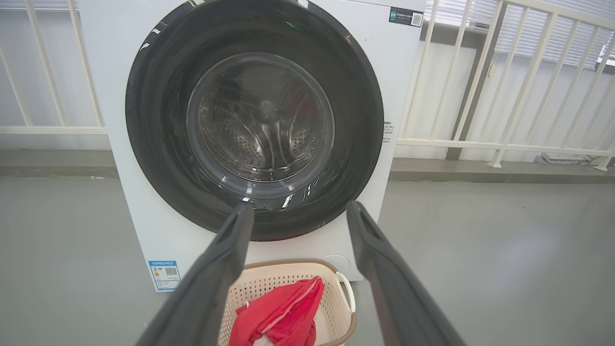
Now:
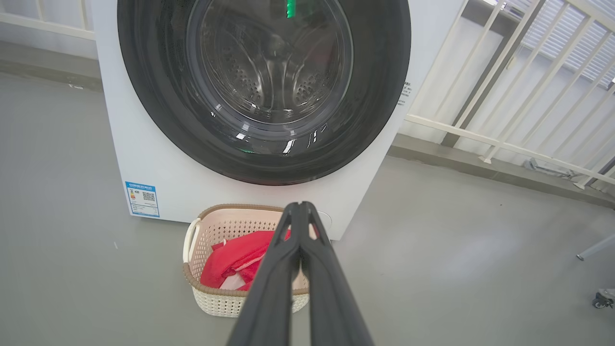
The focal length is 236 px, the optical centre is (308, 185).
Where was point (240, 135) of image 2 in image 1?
[245, 199]
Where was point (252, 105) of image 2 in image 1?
[253, 169]
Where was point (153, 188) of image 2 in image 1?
[174, 263]
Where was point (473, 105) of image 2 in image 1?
[466, 117]
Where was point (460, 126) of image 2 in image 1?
[459, 138]
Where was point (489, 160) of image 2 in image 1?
[499, 164]
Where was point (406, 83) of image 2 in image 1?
[386, 123]
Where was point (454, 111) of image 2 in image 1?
[449, 126]
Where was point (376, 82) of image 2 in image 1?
[358, 129]
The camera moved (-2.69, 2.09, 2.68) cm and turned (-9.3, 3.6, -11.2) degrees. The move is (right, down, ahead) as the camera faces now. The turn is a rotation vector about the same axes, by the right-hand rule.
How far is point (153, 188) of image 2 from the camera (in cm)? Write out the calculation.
In image 1: (174, 263)
Lens distortion: small
With the camera's turn undone = (174, 263) rotated by (9.3, -3.6, 11.2) degrees = (149, 196)
Disparity in y = 196 - 188 = 8 px, too small to triangulate
Depth ≈ 57.5 cm
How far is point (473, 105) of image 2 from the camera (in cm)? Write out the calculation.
In image 1: (466, 117)
Lens distortion: small
With the camera's turn undone = (466, 117) rotated by (9.3, -3.6, 11.2) degrees = (466, 109)
Disparity in x = 466 - 473 = -7 px, too small to triangulate
Depth ≈ 157.9 cm
